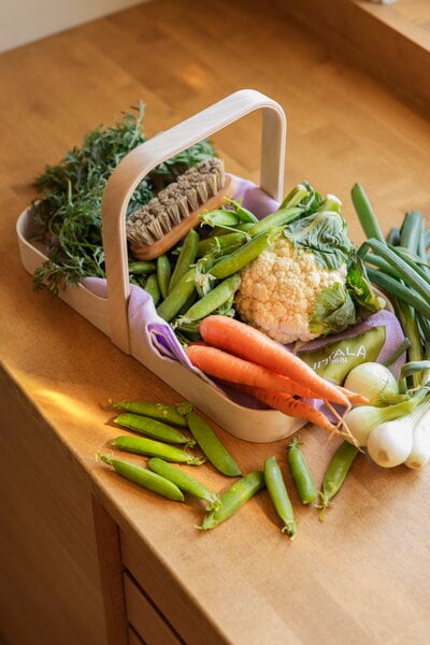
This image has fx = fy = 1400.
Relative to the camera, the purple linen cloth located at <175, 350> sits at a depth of 1.35 m.
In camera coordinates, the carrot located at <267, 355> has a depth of 1.31 m.
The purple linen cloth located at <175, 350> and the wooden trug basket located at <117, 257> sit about 0.11 m from each other.
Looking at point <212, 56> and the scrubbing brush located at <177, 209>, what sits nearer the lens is the scrubbing brush located at <177, 209>.
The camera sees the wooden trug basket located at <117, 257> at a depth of 1.33 m.
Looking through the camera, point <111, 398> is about 1.39 m away.
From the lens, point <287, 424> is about 1.34 m away.
